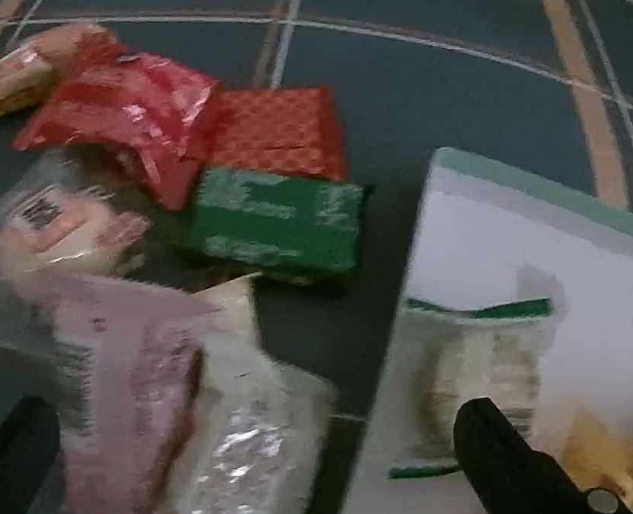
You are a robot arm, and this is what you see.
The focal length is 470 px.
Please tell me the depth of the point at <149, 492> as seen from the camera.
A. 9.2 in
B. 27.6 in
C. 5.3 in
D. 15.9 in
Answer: C
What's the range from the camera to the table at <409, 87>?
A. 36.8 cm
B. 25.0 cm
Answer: B
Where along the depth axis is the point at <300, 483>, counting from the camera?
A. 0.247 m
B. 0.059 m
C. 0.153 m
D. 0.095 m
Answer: C
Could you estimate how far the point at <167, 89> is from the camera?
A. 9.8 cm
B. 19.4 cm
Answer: B
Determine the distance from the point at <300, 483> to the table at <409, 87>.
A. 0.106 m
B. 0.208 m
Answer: B
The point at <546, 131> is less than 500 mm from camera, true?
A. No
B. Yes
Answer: B
